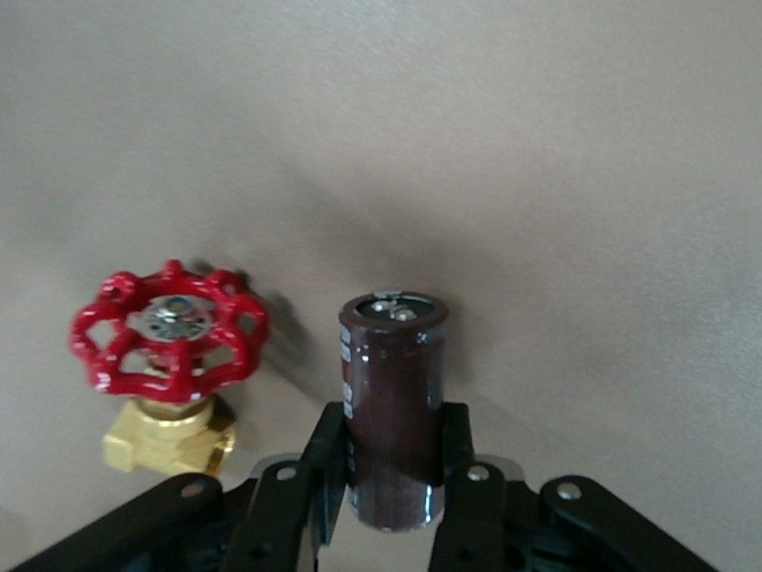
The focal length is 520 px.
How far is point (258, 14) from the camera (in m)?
0.153
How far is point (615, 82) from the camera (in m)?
0.146
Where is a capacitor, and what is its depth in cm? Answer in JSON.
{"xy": [390, 412], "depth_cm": 13.7}
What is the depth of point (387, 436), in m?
0.138
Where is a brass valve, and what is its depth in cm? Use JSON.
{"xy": [166, 367], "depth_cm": 14.0}
